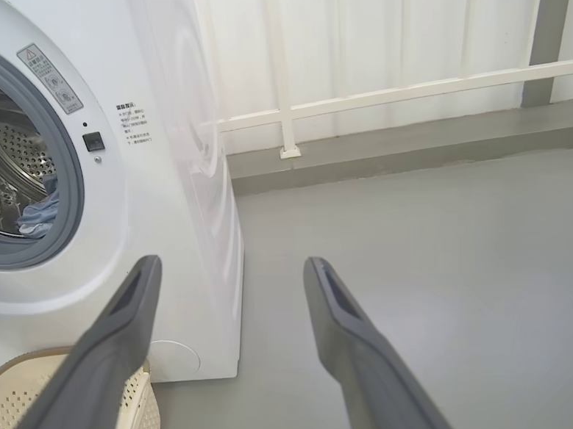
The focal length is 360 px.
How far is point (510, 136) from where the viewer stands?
115.9 centimetres

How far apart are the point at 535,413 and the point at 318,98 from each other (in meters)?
0.955

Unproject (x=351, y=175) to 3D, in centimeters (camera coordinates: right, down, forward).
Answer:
(20.0, -12.2, 119.0)

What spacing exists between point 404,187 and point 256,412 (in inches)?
30.60

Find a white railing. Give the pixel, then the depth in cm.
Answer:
(415, 91), 118.5 cm

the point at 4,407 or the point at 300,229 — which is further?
the point at 300,229

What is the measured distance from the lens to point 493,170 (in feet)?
3.686

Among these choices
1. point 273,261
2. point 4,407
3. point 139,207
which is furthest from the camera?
point 273,261

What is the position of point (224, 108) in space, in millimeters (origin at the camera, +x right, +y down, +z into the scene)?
(-204, -349, 1157)

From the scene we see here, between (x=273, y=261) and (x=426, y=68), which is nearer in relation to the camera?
(x=273, y=261)

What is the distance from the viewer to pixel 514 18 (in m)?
1.138

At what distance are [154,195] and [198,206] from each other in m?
0.081

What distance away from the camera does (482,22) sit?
3.731ft

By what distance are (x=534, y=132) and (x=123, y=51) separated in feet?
3.946

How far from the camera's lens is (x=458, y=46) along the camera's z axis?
1168 millimetres

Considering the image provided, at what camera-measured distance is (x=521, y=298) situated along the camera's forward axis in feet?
2.347

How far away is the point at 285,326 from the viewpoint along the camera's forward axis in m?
0.703

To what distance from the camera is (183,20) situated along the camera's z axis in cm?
50.3
